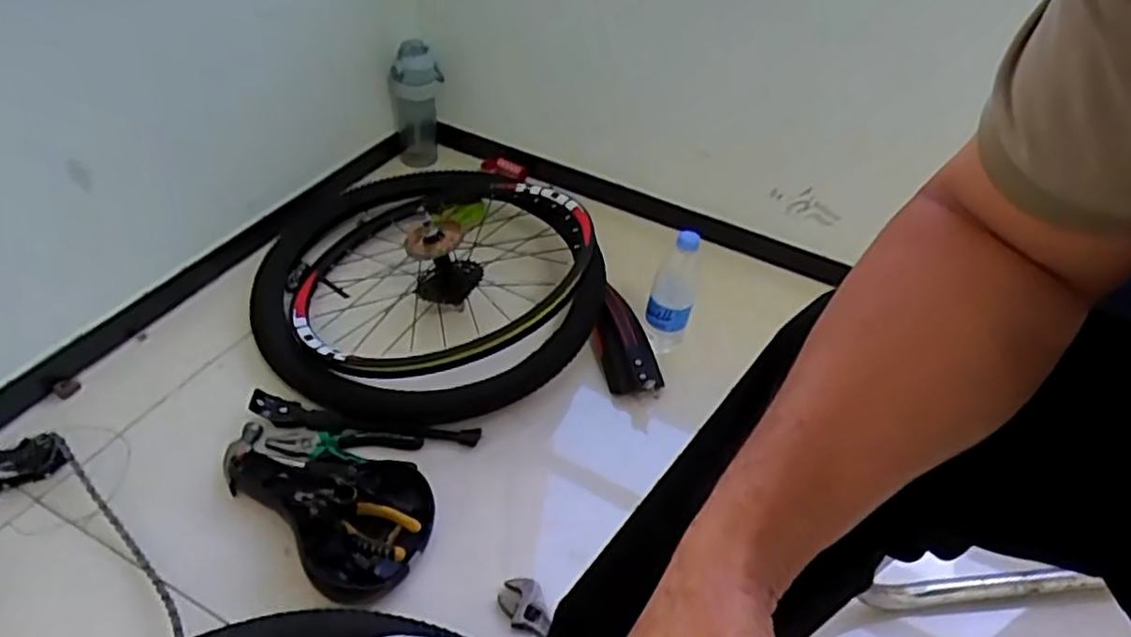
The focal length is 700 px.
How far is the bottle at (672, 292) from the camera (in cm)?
105.2
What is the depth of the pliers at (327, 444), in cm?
86.9
